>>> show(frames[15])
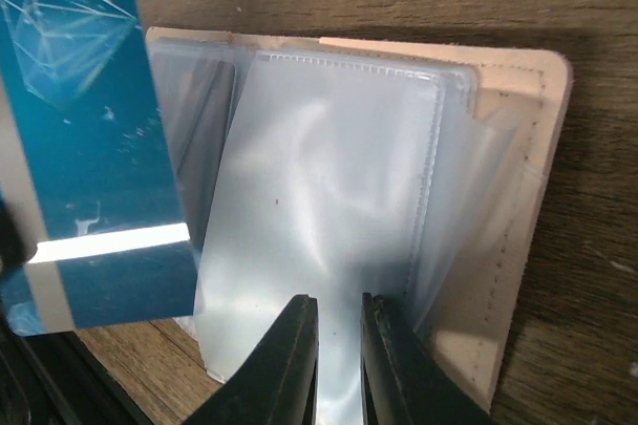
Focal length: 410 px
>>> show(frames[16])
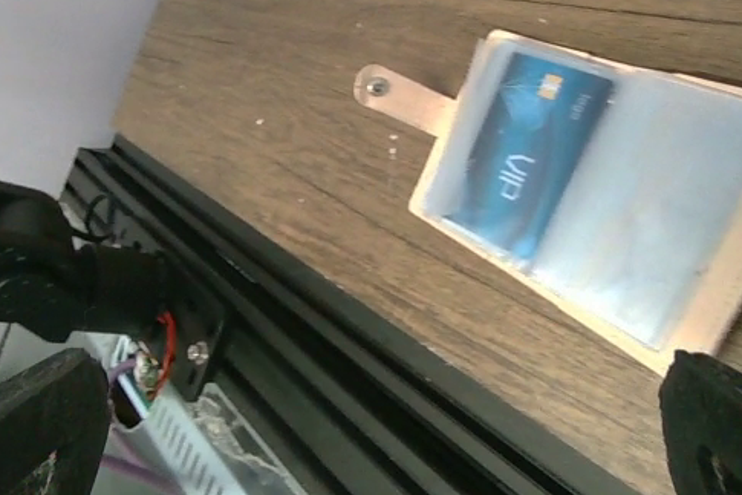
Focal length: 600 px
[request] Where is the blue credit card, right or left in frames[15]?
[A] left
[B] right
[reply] [A] left
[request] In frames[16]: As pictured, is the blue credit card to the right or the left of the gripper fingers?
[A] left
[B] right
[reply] [B] right
